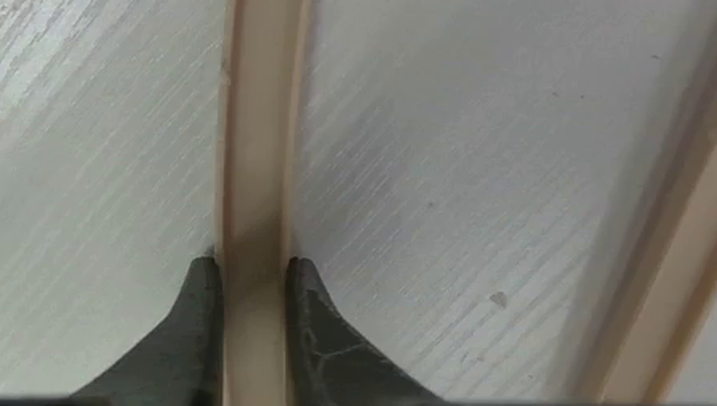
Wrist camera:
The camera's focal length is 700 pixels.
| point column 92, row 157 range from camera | 13.7 centimetres |
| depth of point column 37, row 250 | 14.2 centimetres |
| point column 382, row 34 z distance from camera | 13.6 centimetres |
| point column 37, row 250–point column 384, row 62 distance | 8.3 centimetres |
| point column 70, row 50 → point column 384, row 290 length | 8.2 centimetres |
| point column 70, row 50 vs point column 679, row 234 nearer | point column 70, row 50 |
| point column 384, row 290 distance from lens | 15.4 centimetres |
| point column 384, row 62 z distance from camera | 13.8 centimetres |
